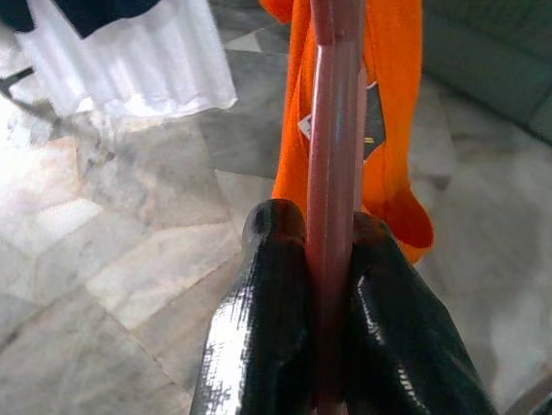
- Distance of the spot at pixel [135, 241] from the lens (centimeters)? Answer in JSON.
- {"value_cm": 84.7}
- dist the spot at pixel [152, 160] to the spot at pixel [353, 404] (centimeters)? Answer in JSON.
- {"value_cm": 95.4}
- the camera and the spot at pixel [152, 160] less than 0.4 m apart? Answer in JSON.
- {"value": false}
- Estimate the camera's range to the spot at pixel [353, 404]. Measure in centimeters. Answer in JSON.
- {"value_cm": 6.4}
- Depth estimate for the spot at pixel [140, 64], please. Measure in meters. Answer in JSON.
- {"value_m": 0.847}
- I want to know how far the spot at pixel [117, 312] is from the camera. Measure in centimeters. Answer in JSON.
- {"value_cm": 77.0}
